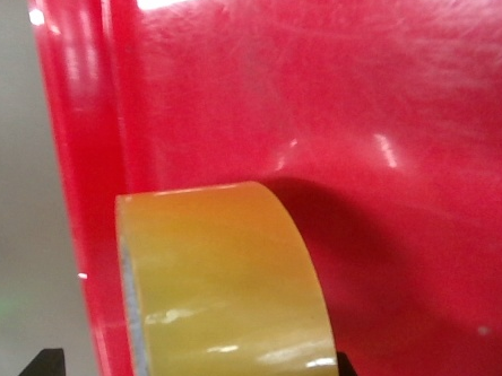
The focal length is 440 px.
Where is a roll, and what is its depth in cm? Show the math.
Pixel: (225, 325)
Edges: (132, 345), (328, 318)
Apparent size = √((328 - 132)² + (345 - 318)²) = 198 px
Physical size ≈ 5.2 cm
Distance = focal length · physical size / apparent size = 440 · 5.2 / 198 = 11.6 cm
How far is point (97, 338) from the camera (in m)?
0.278
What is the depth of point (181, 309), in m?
0.114
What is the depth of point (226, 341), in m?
0.111
